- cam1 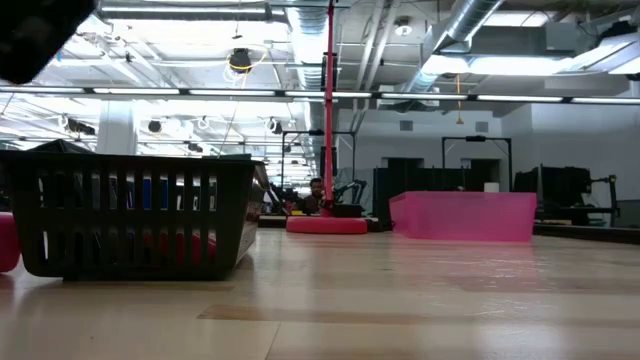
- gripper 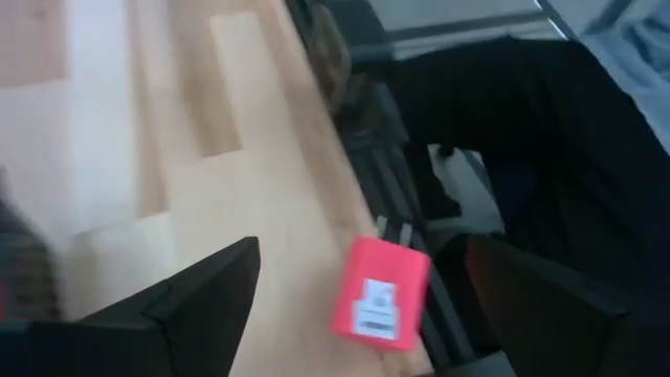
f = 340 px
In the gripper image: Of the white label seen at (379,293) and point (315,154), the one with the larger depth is point (315,154).
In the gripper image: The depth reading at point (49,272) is 0.156 metres.
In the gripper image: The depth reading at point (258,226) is 0.181 metres.
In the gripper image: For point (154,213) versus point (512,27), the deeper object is point (512,27).
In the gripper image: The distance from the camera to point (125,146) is 0.192 metres.
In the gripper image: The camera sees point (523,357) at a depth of 0.080 metres.
